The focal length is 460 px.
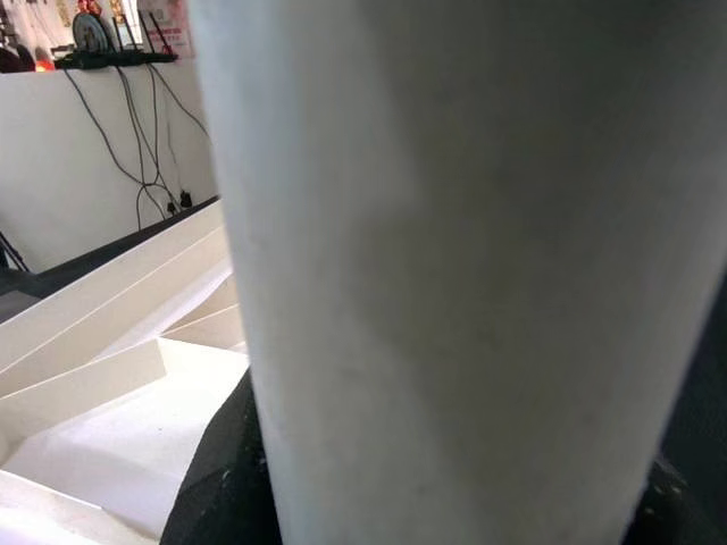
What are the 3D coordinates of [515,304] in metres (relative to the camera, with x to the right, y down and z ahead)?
(0.015, 0.004, 0.046)

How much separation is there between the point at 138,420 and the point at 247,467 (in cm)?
19.9

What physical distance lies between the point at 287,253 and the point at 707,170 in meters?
0.043

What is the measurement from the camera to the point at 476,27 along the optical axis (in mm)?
37

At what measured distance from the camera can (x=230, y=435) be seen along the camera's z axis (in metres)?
0.065

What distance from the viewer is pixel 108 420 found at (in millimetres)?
231

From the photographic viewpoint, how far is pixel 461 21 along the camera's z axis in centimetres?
3.7

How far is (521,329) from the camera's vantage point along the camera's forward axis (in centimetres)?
4.7

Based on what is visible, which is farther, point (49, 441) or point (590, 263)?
point (49, 441)

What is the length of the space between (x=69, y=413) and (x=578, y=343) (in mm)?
262

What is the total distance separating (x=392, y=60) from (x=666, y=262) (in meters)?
0.034

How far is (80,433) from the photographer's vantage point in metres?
0.226

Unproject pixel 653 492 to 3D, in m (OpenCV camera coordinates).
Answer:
(0.040, 0.031, 0.063)

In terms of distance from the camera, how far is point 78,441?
8.73 inches

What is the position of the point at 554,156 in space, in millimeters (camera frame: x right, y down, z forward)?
(17, -10, 41)

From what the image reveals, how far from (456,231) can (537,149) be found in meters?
0.010

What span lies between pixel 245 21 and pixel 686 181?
0.045 meters

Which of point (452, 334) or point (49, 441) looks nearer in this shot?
point (452, 334)

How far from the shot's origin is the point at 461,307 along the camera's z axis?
0.152 ft

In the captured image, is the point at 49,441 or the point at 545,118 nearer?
the point at 545,118

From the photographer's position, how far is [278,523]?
2.56 inches
